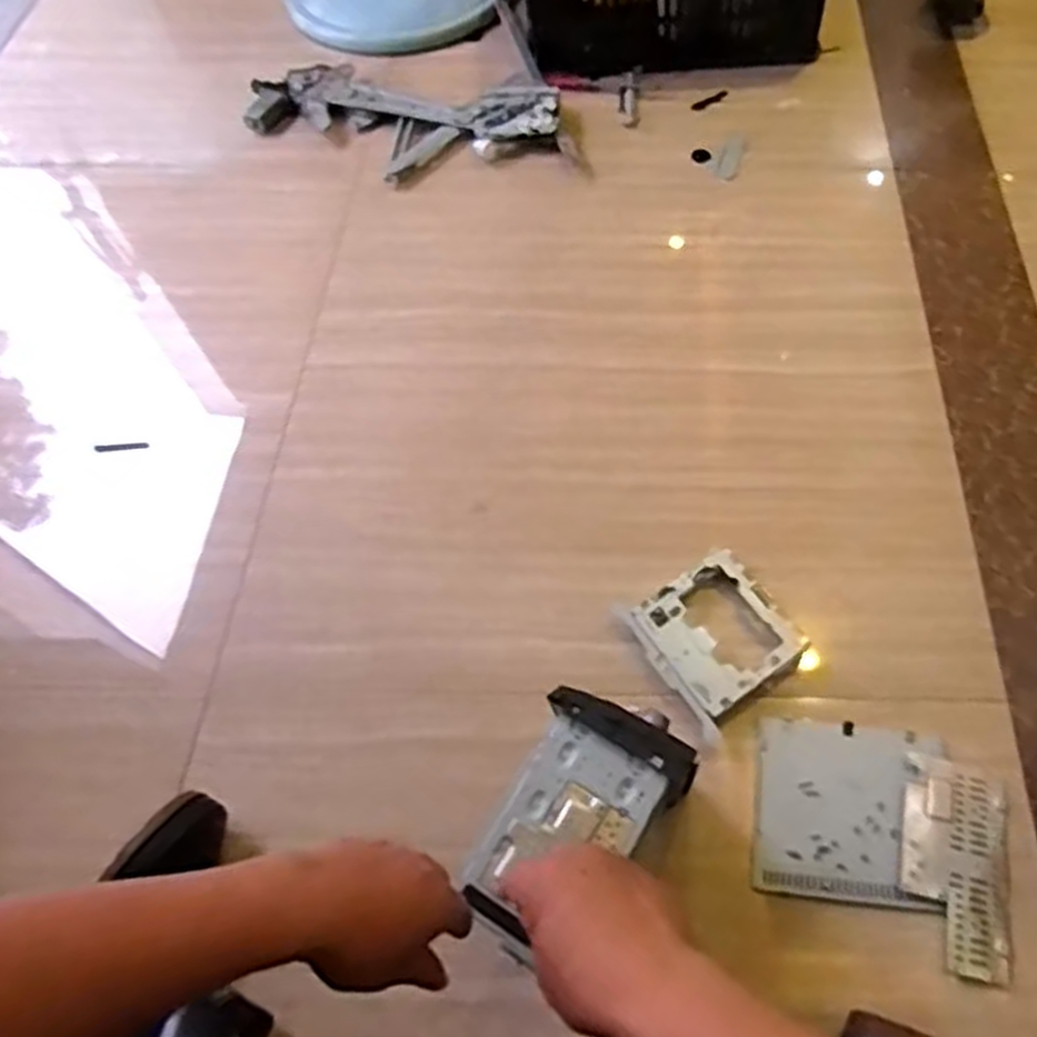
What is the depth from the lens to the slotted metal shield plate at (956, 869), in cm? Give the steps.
Edge pixels: (950, 761), (959, 978)
Actual span across the line of sight ≈ 19.4 cm
Span in the image = √((959 − 950)² + (978 − 761)²) = 217 px
Focal length ≈ 880 px
Depth = focal length × actual span / span in the image = 880 × 19.4 / 217 = 78.7 cm
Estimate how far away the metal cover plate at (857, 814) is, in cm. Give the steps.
Edge pixels: (847, 722), (847, 904)
Actual span across the line of sight ≈ 16.9 cm
Span in the image = 904 − 722 = 182 px
Depth = focal length × actual span / span in the image = 880 × 16.9 / 182 = 81.7 cm
